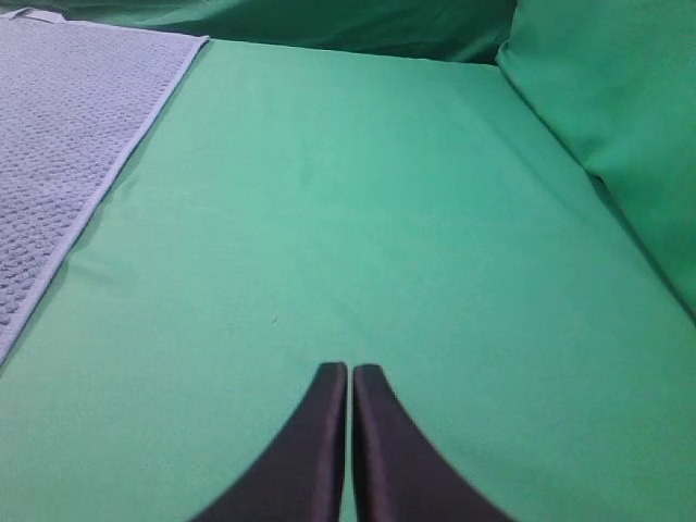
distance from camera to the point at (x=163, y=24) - 0.66 metres.
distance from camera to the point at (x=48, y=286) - 0.31 metres.
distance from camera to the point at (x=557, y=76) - 0.53 metres.
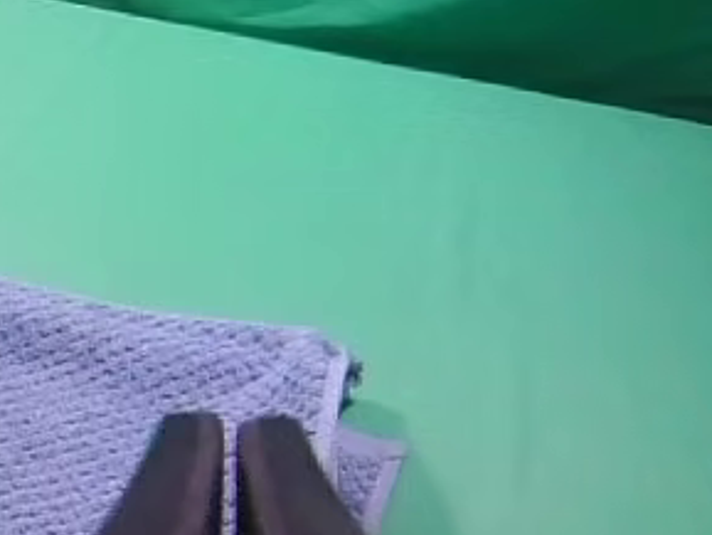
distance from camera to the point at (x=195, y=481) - 0.10 metres.
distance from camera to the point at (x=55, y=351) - 0.54 metres.
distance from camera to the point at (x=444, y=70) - 0.80 metres.
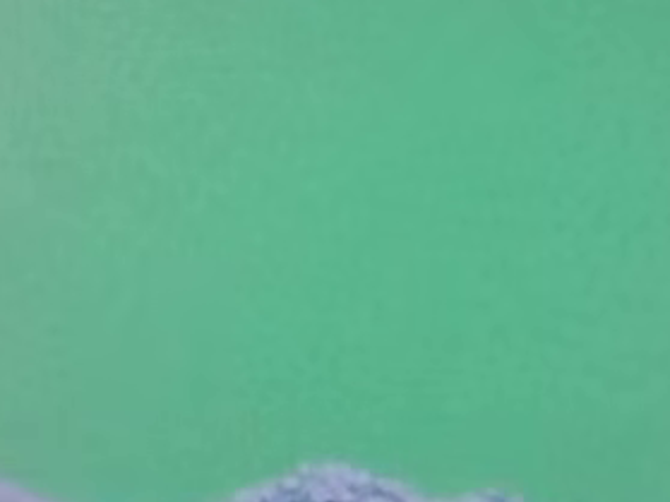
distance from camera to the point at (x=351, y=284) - 0.22 metres.
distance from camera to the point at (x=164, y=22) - 0.24 metres.
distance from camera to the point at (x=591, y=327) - 0.22 metres.
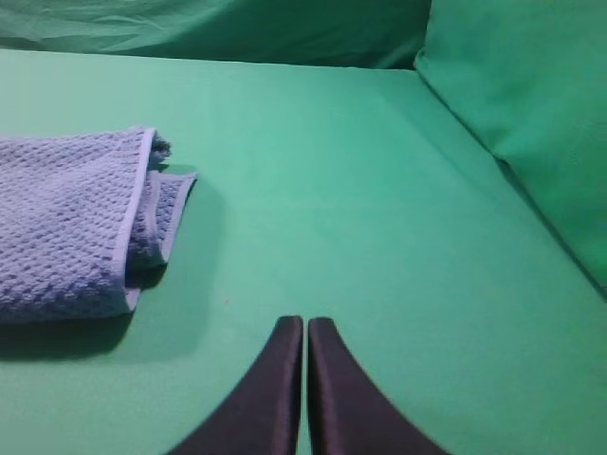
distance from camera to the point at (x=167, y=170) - 0.42 metres.
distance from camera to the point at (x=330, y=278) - 0.32 metres.
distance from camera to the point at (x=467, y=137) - 0.51 metres.
